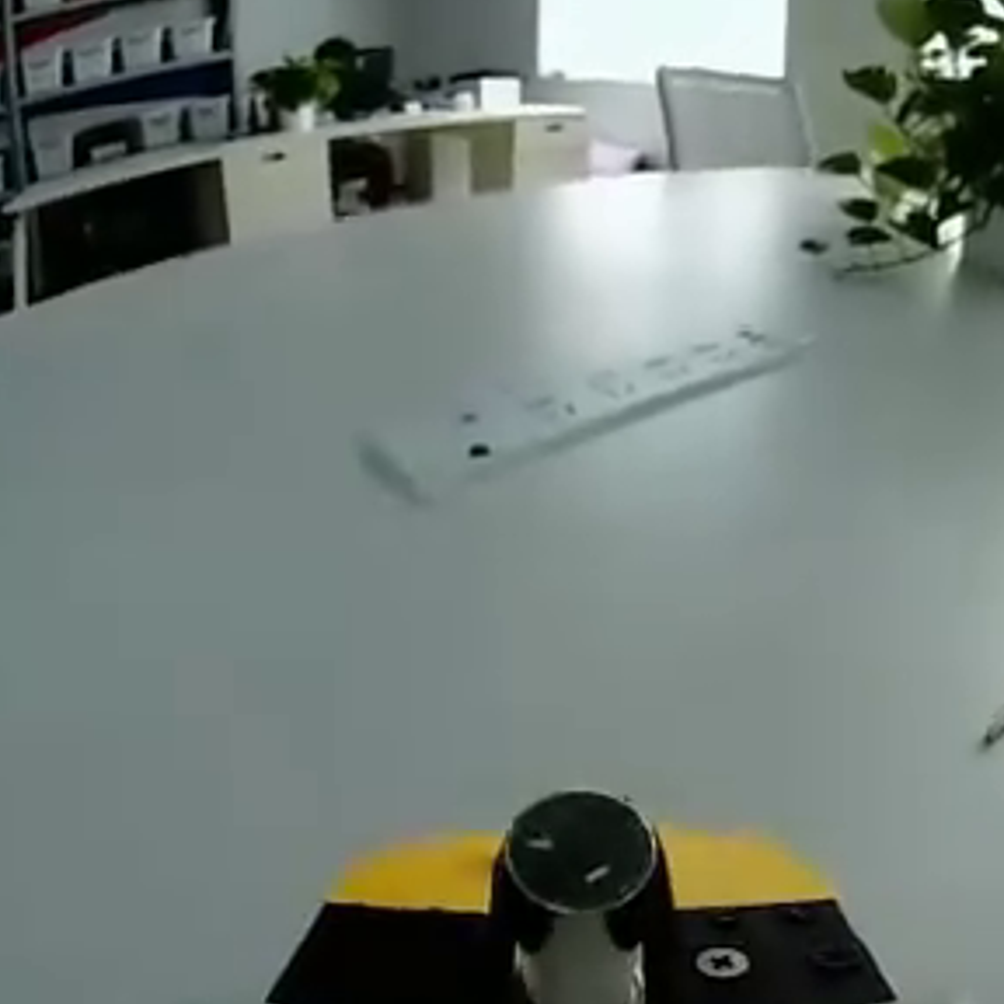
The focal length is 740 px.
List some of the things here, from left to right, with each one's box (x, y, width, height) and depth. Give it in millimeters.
1. white storage bin: [21, 45, 42, 53], 3099 mm
2. white storage bin: [31, 136, 42, 45], 3457 mm
3. white storage bin: [70, 38, 45, 49], 3256 mm
4. white storage bin: [115, 28, 49, 45], 3411 mm
5. white storage bin: [139, 101, 46, 49], 3759 mm
6. white storage bin: [188, 98, 42, 45], 3936 mm
7. white cabinet: [220, 132, 115, 112], 2347 mm
8. green potted plant: [251, 56, 87, 76], 2533 mm
9. white power strip: [363, 328, 442, 171], 338 mm
10. office chair: [655, 66, 161, 105], 1429 mm

